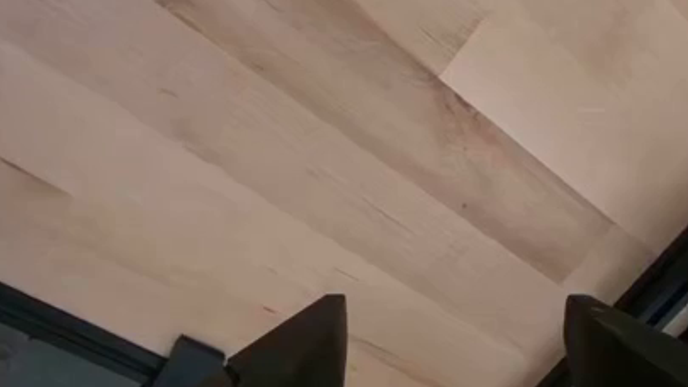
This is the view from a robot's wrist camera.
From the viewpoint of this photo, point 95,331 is 28.6 centimeters away.
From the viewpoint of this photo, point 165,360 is 29.3 centimeters away.
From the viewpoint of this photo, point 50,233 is 26.6 centimeters away.
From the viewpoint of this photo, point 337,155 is 26.0 centimeters away.
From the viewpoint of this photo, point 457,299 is 29.2 centimeters away.
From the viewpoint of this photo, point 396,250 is 27.9 centimeters away.
